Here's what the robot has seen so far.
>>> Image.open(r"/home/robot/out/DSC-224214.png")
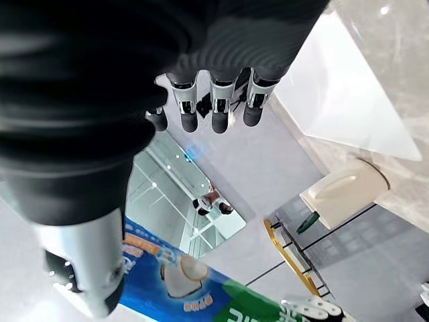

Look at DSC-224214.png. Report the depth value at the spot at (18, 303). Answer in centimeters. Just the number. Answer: 72.5
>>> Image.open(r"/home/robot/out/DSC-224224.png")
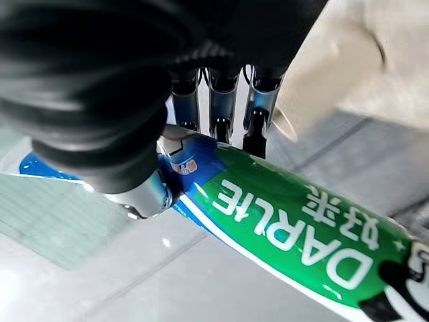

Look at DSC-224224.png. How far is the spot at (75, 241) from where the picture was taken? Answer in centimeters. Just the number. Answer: 62.2
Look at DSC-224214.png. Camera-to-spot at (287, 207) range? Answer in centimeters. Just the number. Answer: 69.1
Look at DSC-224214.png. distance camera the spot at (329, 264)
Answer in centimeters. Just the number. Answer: 76.8
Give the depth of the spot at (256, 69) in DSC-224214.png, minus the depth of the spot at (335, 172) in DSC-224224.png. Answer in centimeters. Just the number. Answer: -51.0
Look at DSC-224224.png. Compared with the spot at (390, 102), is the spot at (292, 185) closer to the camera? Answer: Yes
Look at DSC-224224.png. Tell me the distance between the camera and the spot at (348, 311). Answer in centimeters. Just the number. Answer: 7.4
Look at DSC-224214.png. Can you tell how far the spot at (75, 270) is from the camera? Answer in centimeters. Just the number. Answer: 7.3
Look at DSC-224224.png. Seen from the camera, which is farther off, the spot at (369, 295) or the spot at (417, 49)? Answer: spot at (417, 49)
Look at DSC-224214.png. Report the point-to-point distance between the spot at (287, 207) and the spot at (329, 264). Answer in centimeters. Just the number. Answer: 29.3
